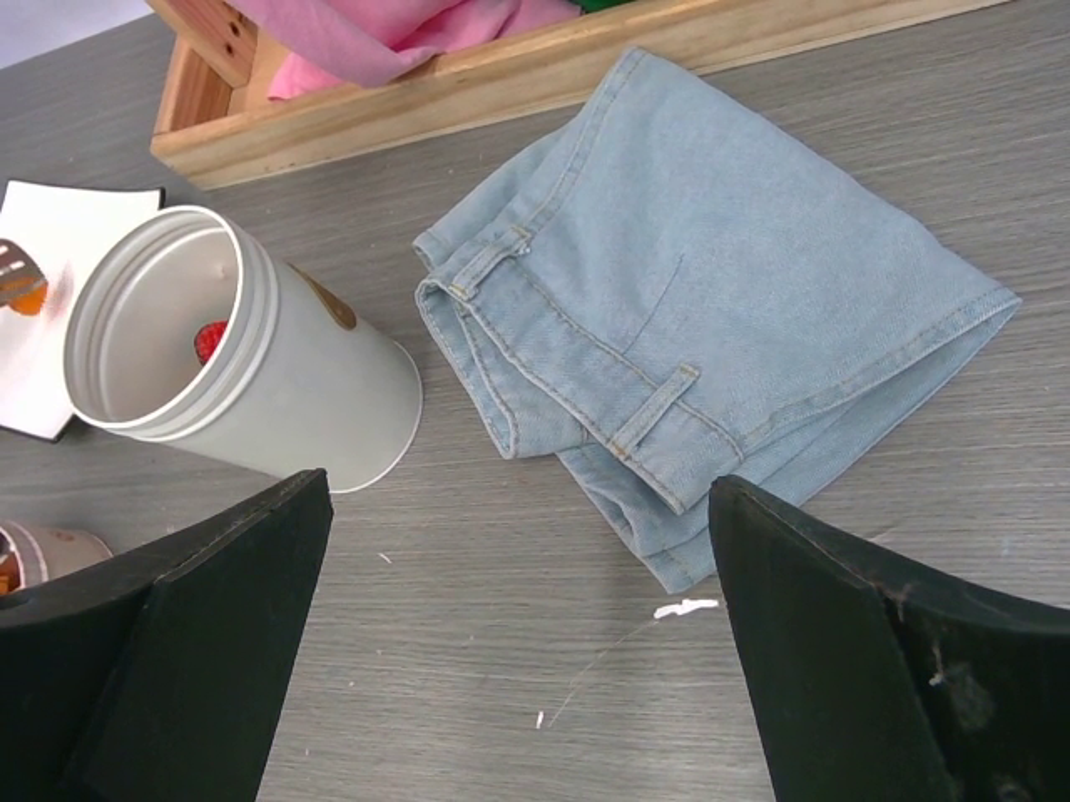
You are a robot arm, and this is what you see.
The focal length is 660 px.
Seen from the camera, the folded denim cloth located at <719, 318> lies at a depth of 13.1 in.
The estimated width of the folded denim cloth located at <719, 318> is 8.7 in.
